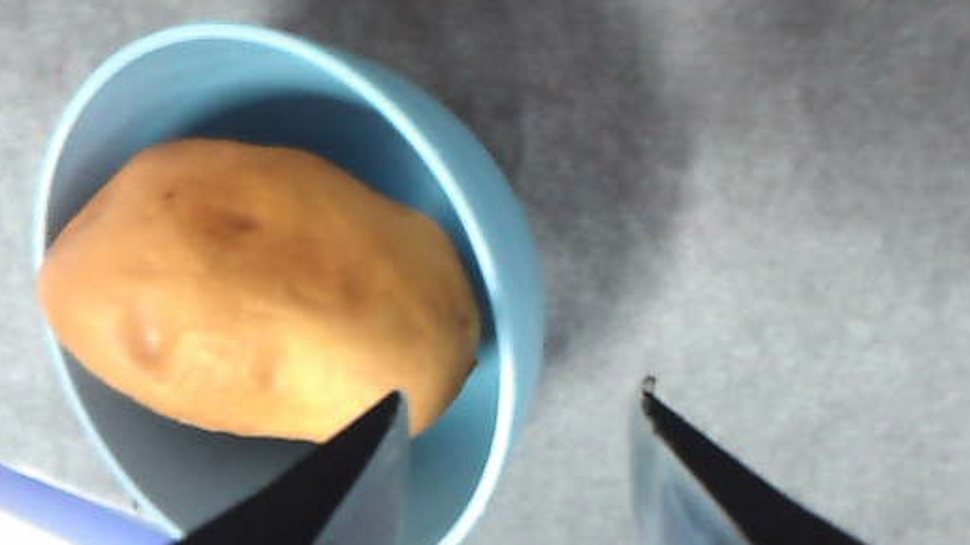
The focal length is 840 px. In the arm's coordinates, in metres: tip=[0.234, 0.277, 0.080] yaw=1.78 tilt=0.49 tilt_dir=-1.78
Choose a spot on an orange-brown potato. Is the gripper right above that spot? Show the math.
Orange-brown potato: pixel (239, 286)
Spot straight below the gripper: (659, 309)
Offset right in the picture: about -0.064 m
Offset up in the picture: about 0.012 m
Picture right, in the arm's axes = (cos(yaw), sin(yaw)) = (cos(1.78), sin(1.78)) = (-0.208, 0.978)
Picture up, in the arm's axes = (-sin(yaw), cos(yaw)) = (-0.978, -0.208)
Move = offset right * picture right + offset up * picture up = -0.064 * (-0.208, 0.978) + 0.012 * (-0.978, -0.208) = (0.002, -0.065) m
Goal = tip + move = (0.234, 0.277) + (0.002, -0.065) = (0.236, 0.212) m
Length of the move = sqrt(0.002^2 + (-0.065)^2) = 0.065 m
Lined up (within 0.02 m)? 0.065 >= 0.02, so no
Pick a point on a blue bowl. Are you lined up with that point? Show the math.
Blue bowl: pixel (215, 79)
Spot straight below the gripper: (659, 309)
Offset right in the picture: about -0.090 m
Offset up in the picture: about 0.051 m
Picture right, in the arm's axes = (cos(yaw), sin(yaw)) = (cos(1.78), sin(1.78)) = (-0.208, 0.978)
Picture up, in the arm's axes = (-sin(yaw), cos(yaw)) = (-0.978, -0.208)
Move = offset right * picture right + offset up * picture up = -0.090 * (-0.208, 0.978) + 0.051 * (-0.978, -0.208) = (-0.031, -0.099) m
Goal = tip + move = (0.234, 0.277) + (-0.031, -0.099) = (0.203, 0.178) m
Length of the move = sqrt((-0.031)^2 + (-0.099)^2) = 0.104 m
Lined up (within 0.02 m)? 0.104 >= 0.02, so no
